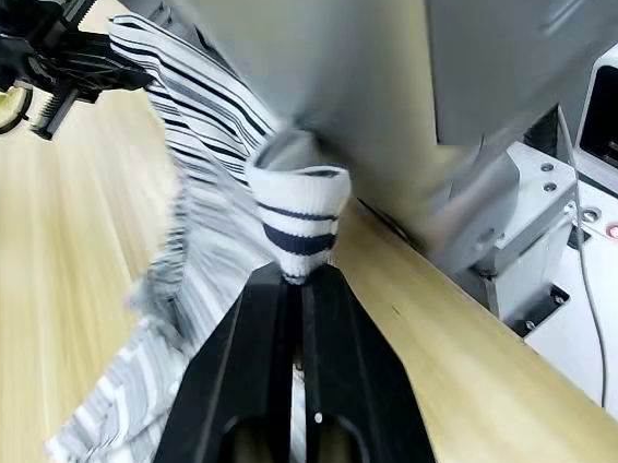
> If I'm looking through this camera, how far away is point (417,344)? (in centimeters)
20.1 centimeters.
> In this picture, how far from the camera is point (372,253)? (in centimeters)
24.2 centimeters.
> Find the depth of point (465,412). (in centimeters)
17.5 centimeters.
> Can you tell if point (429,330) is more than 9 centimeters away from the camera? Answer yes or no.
Yes.
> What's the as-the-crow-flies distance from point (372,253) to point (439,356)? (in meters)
0.082 meters.
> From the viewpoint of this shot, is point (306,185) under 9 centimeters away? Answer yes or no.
Yes.
